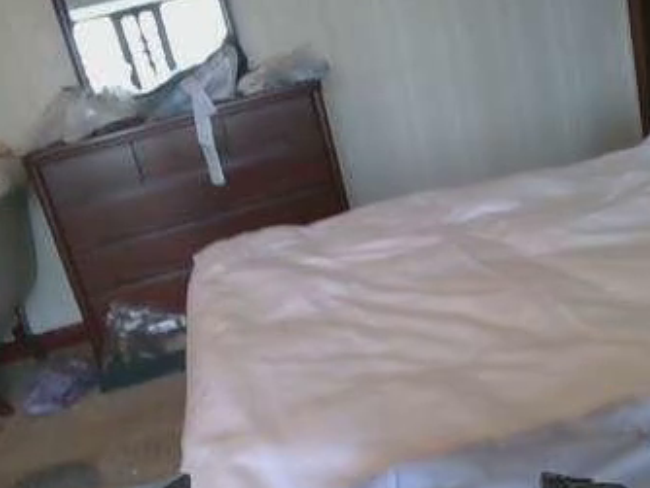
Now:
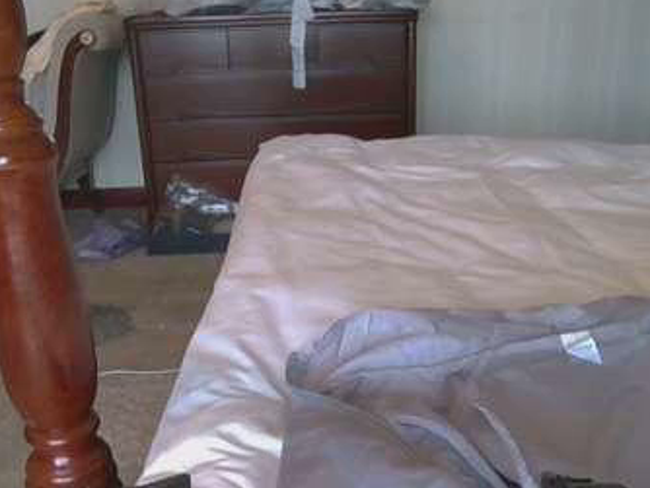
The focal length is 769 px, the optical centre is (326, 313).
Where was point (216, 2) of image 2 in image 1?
[114, 119]
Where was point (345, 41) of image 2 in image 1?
[254, 127]
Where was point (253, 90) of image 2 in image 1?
[173, 197]
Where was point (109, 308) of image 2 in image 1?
[73, 466]
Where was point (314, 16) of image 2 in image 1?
[216, 109]
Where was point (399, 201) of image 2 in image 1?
[367, 290]
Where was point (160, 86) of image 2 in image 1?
[76, 216]
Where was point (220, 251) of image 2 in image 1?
[179, 370]
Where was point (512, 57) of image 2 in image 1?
[423, 103]
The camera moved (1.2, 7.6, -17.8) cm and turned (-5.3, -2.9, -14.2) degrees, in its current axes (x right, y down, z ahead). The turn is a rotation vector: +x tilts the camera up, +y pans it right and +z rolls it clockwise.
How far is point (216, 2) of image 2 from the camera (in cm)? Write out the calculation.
In image 1: (114, 119)
Lens distortion: small
With the camera's turn undone = (114, 119) rotated by (5.3, 2.9, 14.2) degrees = (213, 2)
Parallax in x = 213 - 216 = -3 px, too small to triangulate
Depth ≈ 308.5 cm
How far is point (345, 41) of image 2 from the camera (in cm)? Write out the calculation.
In image 1: (254, 127)
Lens distortion: small
With the camera's turn undone = (254, 127) rotated by (5.3, 2.9, 14.2) degrees = (349, 43)
Parallax in x = 349 - 345 = 4 px, too small to triangulate
Depth ≈ 309.3 cm
